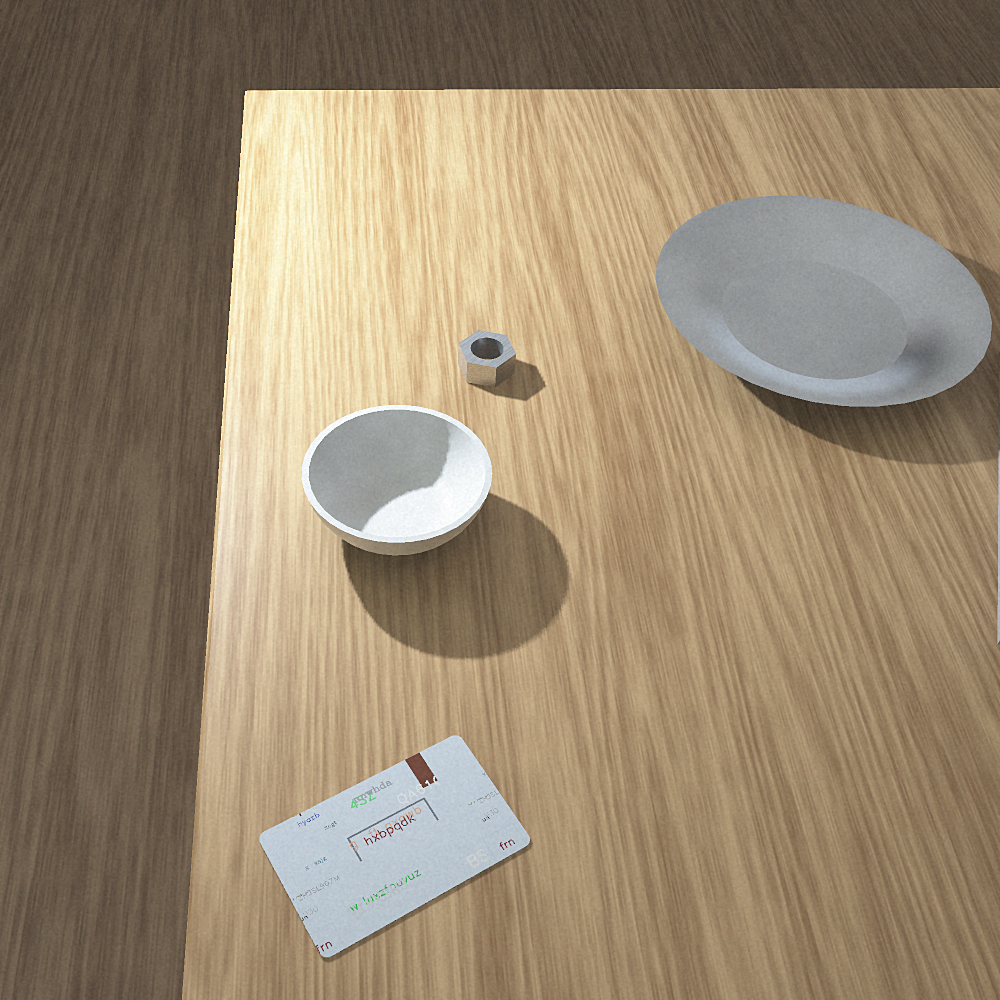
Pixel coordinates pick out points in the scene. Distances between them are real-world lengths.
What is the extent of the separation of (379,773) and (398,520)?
126 mm

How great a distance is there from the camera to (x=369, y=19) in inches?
86.97

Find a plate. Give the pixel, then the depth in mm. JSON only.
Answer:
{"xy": [823, 301], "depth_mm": 681}

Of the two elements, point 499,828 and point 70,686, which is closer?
point 499,828

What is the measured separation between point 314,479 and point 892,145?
1.550ft

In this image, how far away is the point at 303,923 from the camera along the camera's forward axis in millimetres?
434

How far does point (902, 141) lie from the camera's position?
2.639 ft

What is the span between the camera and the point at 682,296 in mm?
659

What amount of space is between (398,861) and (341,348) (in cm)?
28.5

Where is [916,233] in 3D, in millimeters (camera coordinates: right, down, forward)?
(234, -150, 699)

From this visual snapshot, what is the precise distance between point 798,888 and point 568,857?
0.277 feet

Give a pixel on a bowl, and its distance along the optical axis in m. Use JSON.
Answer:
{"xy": [396, 478], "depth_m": 0.575}

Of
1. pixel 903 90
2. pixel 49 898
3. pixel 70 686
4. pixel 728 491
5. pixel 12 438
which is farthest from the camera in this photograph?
pixel 12 438

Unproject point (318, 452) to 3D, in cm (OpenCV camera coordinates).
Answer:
(-8.1, -2.1, 55.3)

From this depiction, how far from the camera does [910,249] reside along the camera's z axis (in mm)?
696

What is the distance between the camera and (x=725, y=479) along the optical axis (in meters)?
0.59

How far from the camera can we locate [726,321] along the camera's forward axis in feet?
2.18

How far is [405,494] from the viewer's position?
0.57 m

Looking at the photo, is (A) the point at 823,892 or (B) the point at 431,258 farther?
(B) the point at 431,258
